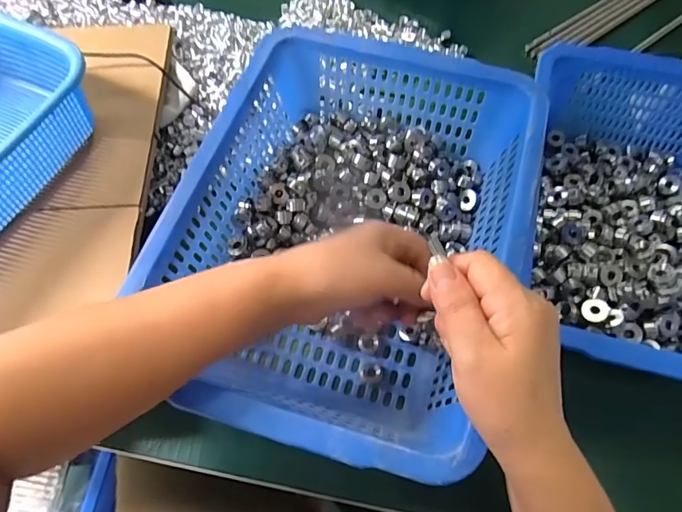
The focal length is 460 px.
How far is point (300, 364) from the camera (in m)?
0.355
